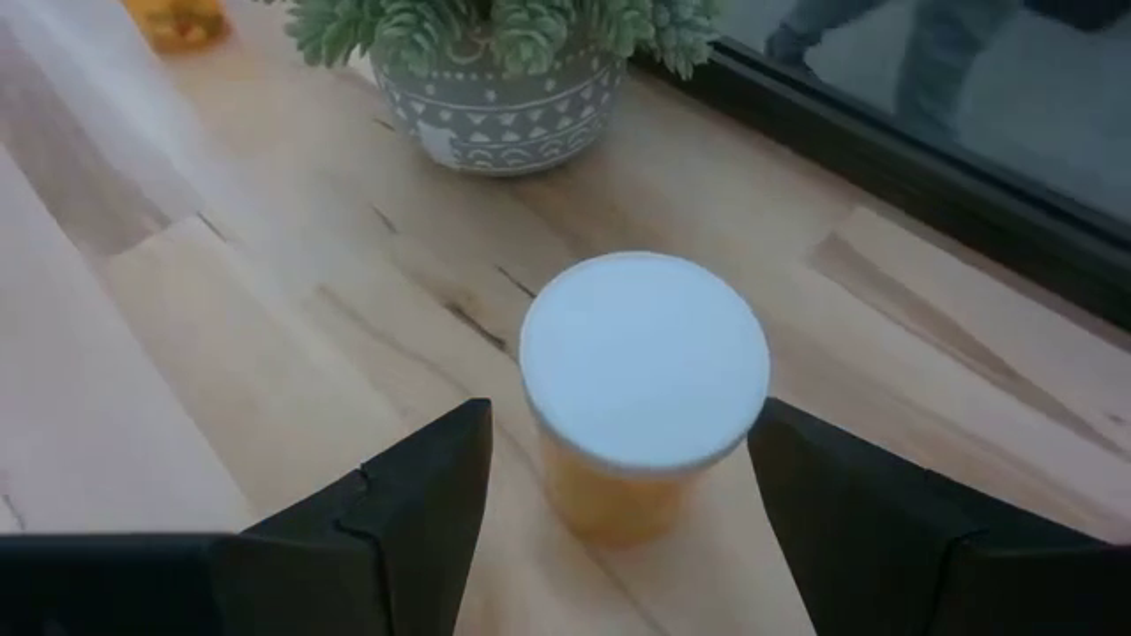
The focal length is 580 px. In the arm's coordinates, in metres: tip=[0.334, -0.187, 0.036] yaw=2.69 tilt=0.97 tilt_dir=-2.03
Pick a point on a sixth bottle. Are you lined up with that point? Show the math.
Sixth bottle: pixel (645, 382)
Where the gripper would land, going straight down: (624, 421)
Error right in the image ≈ 0.002 m
Error up in the image ≈ -0.001 m
Image right, in the arm's axes = (cos(yaw), sin(yaw)) = (cos(2.69), sin(2.69)) = (-0.900, 0.436)
Image up, in the arm's axes = (-sin(yaw), cos(yaw)) = (-0.436, -0.900)
Move = error right * image right + error up * image up = 0.002 * (-0.900, 0.436) + (-0.001) * (-0.436, -0.900) = (-0.001, 0.002) m
Target = tip + move = (0.334, -0.187) + (-0.001, 0.002) = (0.333, -0.185) m
Distance to move = sqrt((-0.001)^2 + 0.002^2) = 0.002 m
Lined up (within 0.02 m)? 0.002 < 0.02, so yes
